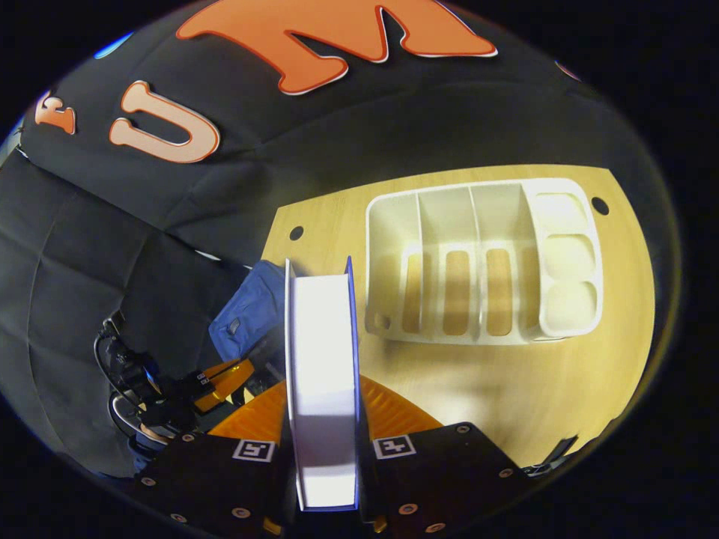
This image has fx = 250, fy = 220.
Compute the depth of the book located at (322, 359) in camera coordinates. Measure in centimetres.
Its depth is about 11.3 centimetres.
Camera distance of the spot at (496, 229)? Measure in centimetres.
The spot at (496, 229) sits about 38.5 centimetres away.
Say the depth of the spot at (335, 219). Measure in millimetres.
Around 666 millimetres.
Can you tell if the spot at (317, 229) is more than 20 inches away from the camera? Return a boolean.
true
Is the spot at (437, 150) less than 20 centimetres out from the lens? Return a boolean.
false
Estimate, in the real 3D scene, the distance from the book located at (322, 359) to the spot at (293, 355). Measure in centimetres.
That's roughly 1.5 centimetres.
